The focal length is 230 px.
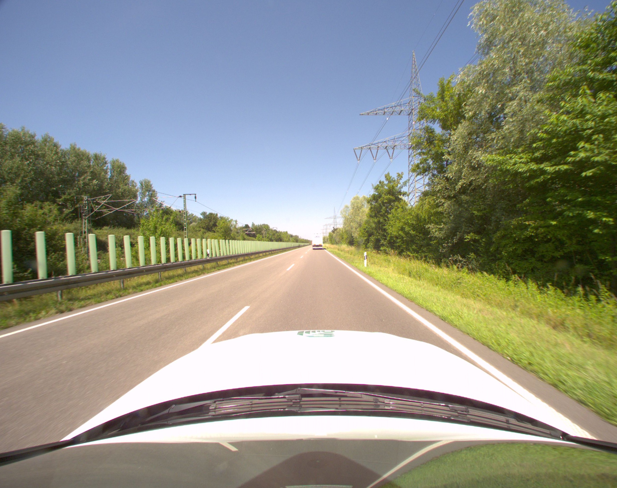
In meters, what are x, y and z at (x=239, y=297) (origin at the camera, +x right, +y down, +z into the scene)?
(-2.12, 1.57, 6.64)

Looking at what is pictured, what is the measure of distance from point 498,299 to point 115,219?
6136 cm

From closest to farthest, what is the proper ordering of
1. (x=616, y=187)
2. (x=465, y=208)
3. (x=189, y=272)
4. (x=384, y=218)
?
(x=616, y=187)
(x=465, y=208)
(x=189, y=272)
(x=384, y=218)

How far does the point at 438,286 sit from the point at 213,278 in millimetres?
9485

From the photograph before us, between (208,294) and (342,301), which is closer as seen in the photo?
(342,301)

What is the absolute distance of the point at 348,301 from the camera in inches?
240

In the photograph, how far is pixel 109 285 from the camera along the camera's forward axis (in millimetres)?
9452

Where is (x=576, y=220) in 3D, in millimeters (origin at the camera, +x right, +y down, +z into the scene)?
(7778, -633, 6817)

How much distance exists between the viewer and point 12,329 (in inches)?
176

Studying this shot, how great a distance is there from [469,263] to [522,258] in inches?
75.2

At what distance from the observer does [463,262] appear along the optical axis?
12.1 metres

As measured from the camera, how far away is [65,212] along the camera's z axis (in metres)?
10.1

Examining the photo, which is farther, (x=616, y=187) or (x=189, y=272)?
(x=189, y=272)

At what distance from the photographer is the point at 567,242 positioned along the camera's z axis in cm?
795

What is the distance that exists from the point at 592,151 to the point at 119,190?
60.4 meters

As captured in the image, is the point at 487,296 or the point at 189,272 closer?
the point at 487,296

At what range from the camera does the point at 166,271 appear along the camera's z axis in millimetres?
10356

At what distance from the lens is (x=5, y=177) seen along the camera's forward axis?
3144cm

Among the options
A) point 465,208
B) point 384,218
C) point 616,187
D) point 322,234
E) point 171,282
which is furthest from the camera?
point 322,234

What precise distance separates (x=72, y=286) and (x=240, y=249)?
49.2 ft

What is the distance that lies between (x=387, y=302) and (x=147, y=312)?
5.83m

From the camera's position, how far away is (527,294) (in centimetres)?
591

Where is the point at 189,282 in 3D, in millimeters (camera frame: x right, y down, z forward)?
(-5202, 1675, 9728)
